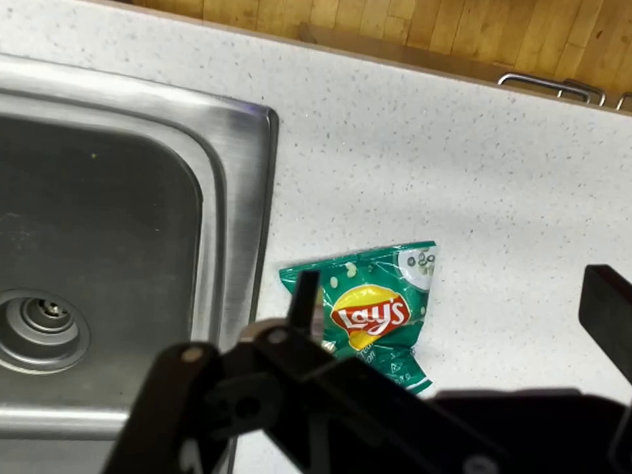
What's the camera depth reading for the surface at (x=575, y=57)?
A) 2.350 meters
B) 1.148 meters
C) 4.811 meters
B
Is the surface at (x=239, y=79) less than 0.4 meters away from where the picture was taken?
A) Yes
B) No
A
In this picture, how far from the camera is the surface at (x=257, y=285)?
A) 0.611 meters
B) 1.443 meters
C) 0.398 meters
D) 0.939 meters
C
